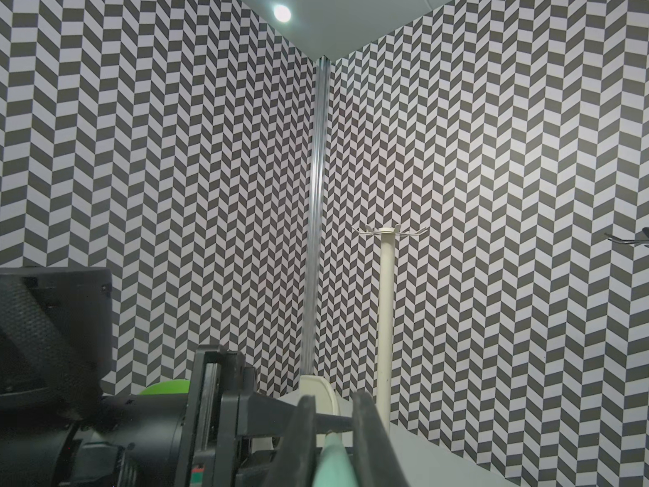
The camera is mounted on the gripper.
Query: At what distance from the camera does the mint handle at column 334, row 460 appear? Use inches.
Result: 2.8 in from the camera.
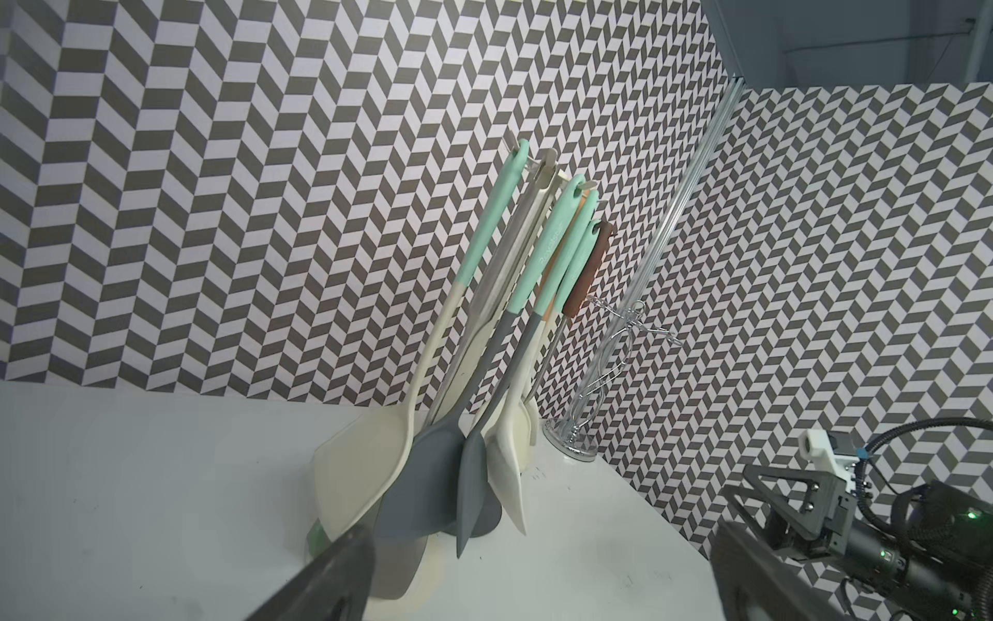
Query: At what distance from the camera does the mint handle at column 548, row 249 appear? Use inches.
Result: 11.1 in from the camera.
